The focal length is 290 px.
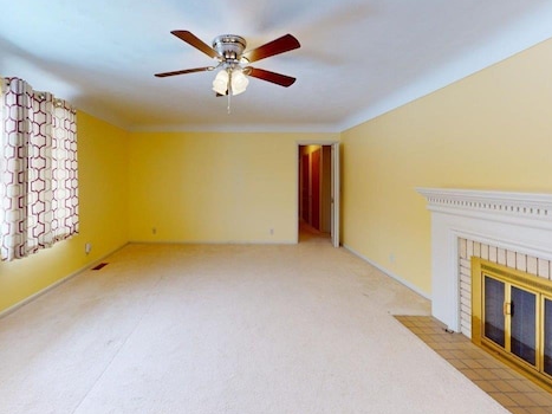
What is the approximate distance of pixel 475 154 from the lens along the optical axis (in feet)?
8.69

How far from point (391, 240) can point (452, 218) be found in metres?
1.33

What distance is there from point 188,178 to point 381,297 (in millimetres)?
3820

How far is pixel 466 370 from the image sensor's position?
2079 millimetres

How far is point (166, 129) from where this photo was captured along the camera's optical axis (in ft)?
17.2

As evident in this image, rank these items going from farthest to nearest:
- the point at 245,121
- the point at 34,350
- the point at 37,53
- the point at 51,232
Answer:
the point at 245,121 > the point at 51,232 > the point at 37,53 > the point at 34,350

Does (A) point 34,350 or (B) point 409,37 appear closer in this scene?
(A) point 34,350

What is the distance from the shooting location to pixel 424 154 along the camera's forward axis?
326 cm

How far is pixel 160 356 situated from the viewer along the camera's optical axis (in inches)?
75.6

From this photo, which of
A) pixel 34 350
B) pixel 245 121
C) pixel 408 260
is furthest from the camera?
pixel 245 121

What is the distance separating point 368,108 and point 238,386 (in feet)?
12.9

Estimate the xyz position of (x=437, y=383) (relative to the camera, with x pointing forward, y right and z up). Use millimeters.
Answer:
(1894, 942, -1056)

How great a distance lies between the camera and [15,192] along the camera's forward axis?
2189mm

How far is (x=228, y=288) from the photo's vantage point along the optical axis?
10.7 ft

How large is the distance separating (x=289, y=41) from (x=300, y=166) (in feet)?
23.1

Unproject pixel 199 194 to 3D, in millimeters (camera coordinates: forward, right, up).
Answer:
(5428, -1512, 237)

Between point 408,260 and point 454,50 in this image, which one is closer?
point 454,50

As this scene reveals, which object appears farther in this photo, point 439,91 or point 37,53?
point 439,91

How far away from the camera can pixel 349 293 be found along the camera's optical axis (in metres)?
3.27

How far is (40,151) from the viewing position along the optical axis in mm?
2520

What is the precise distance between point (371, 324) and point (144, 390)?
1.84 metres

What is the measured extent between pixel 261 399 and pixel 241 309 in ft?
3.73

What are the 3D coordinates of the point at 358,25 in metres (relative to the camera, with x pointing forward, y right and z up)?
(2.12, 0.55, 1.26)
